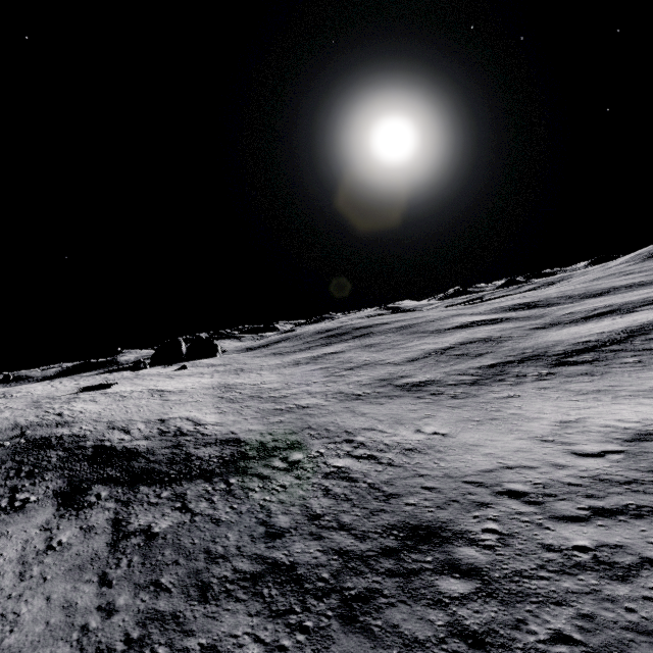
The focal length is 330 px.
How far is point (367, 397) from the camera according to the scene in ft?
104

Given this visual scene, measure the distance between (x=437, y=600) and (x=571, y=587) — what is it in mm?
3716

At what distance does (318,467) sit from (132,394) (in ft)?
117

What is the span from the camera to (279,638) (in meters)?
9.88

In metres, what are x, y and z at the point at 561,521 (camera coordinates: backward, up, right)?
(-11.48, -6.87, 8.27)

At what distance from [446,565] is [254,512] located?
9.60m

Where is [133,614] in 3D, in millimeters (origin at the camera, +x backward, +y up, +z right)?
(-11961, -10559, -7083)

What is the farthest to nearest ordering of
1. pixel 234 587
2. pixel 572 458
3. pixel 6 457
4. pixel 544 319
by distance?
pixel 544 319 > pixel 6 457 > pixel 572 458 > pixel 234 587

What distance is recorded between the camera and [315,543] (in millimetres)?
13469

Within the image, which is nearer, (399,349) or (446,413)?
(446,413)

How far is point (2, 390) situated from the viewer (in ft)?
177

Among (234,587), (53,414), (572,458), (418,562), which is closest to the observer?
(418,562)

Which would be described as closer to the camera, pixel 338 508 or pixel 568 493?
pixel 568 493

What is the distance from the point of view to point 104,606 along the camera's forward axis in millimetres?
12594

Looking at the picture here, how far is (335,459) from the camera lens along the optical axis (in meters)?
20.2

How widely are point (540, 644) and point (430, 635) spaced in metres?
2.63

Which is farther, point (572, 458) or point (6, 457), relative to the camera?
point (6, 457)

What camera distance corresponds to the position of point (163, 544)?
15.4 meters

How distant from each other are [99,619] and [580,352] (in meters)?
38.5

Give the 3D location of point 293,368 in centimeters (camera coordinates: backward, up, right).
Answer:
(-5869, -761, -596)

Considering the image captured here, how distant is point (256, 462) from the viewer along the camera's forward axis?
2194 cm

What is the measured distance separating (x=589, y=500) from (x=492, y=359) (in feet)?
86.7

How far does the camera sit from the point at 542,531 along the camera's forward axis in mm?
11297
